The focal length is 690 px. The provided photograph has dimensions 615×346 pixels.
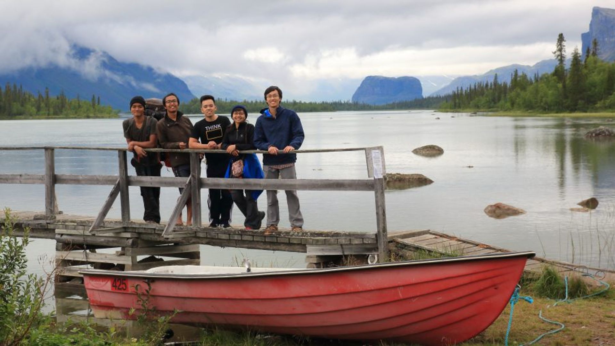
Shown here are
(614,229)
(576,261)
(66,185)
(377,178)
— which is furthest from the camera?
(66,185)

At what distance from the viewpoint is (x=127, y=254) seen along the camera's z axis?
11.5 m

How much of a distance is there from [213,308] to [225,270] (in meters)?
0.83

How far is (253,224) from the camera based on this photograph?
10.8 metres

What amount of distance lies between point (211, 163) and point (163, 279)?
324 centimetres

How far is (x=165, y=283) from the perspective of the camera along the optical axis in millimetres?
7996

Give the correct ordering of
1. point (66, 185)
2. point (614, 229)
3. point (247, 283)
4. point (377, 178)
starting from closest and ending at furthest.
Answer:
point (247, 283), point (377, 178), point (614, 229), point (66, 185)

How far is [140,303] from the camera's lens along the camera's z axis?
826 centimetres

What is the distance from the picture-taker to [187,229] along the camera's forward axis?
35.6ft

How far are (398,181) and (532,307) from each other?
66.9 feet

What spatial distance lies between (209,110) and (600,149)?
3705 centimetres

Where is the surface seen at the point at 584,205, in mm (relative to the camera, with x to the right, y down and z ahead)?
(8591, 1015, 21469)

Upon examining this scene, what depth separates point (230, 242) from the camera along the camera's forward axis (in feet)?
34.9

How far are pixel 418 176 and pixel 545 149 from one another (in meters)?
18.2

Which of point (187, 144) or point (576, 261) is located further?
point (576, 261)

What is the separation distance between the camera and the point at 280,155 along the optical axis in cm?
998

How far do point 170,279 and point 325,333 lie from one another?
1.88 metres

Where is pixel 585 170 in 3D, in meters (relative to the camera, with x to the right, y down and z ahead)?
(12.80, -0.10, 31.83)

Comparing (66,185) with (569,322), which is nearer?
(569,322)

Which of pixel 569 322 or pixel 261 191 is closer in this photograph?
pixel 569 322

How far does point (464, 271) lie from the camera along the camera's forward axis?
22.3ft

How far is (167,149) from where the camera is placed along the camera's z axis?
10617 millimetres

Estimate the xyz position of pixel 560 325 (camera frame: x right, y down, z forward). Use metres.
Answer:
(2.76, 1.66, 7.55)
